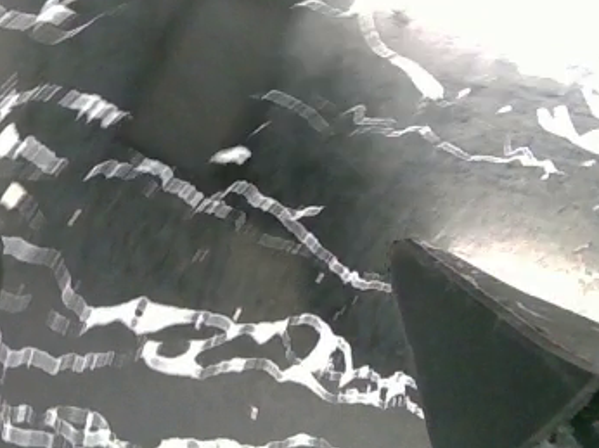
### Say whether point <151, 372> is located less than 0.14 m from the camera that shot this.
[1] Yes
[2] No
[2] No

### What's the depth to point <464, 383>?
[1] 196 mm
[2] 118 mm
[2] 118 mm

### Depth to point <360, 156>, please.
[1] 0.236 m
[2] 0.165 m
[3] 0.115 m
[1] 0.236 m

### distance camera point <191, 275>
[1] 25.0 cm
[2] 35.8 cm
[1] 25.0 cm

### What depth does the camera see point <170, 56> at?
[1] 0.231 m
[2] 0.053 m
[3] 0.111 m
[1] 0.231 m

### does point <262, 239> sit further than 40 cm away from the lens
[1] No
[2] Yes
[1] No

